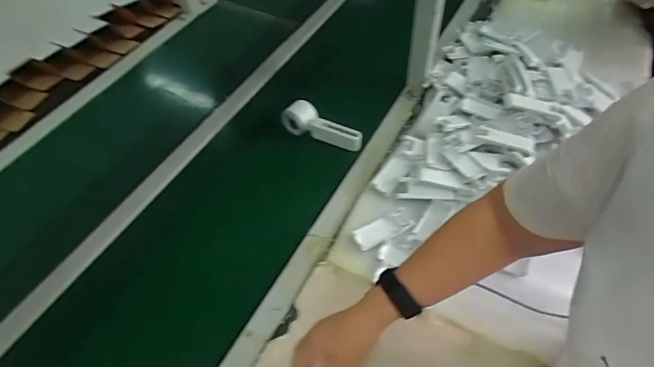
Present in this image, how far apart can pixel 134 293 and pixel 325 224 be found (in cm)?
31.7

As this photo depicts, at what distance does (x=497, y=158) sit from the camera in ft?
2.272

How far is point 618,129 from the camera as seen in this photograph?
0.277m

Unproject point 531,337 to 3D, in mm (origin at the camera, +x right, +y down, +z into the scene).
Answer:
(285, 215, 551)

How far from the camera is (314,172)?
2.725 ft

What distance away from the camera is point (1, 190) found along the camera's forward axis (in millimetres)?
1054

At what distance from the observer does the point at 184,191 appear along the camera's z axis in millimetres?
638

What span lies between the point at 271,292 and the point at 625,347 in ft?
1.567

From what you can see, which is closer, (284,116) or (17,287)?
(284,116)

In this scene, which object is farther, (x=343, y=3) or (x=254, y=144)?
(x=343, y=3)

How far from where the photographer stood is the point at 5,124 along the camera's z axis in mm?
842

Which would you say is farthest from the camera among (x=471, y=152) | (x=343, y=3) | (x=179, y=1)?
(x=343, y=3)

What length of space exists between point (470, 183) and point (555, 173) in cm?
34.6

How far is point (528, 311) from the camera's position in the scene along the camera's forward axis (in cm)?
54.6

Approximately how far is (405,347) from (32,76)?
0.940 m

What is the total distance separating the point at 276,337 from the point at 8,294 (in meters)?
1.123

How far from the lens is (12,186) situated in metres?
1.062

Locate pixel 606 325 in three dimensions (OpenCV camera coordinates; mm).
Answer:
(188, 95, 266)

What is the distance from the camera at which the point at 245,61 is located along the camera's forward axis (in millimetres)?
1245

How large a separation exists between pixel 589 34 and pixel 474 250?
2.380 ft

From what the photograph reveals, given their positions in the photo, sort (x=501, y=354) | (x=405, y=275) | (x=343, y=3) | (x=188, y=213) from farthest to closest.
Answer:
(x=343, y=3)
(x=188, y=213)
(x=501, y=354)
(x=405, y=275)

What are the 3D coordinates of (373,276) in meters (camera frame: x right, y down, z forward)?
(0.074, 0.149, 0.635)

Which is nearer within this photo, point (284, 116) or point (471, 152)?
point (471, 152)
